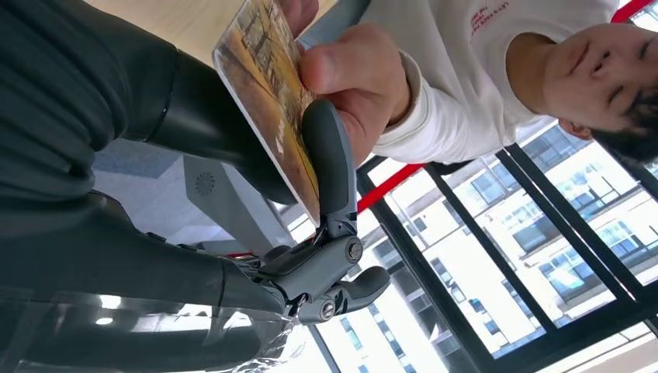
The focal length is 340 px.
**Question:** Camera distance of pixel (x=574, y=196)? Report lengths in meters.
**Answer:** 2.74 m

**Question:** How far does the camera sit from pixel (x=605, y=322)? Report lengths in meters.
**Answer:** 2.47 m

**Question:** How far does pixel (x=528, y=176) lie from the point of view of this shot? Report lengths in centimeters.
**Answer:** 278 cm

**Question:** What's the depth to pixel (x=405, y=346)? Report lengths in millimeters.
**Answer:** 3381 mm

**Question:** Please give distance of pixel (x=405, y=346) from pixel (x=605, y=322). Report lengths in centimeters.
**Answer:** 169 cm

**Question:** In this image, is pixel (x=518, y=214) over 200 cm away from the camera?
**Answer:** yes

